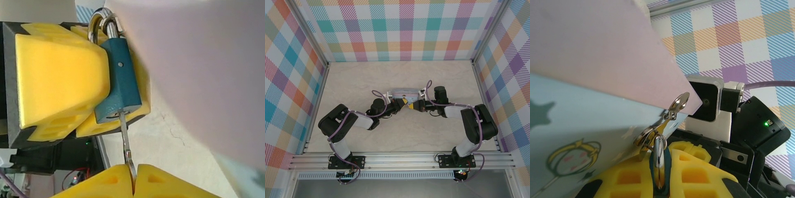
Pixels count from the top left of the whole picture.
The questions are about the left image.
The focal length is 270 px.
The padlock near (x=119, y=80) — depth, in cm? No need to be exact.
9 cm

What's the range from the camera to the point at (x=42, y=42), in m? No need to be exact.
0.09 m

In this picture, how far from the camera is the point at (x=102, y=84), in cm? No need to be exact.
9 cm

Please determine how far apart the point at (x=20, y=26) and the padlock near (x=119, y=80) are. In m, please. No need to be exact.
0.06 m

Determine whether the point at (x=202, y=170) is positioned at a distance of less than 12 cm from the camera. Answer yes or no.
No

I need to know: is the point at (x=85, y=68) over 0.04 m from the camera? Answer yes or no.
Yes

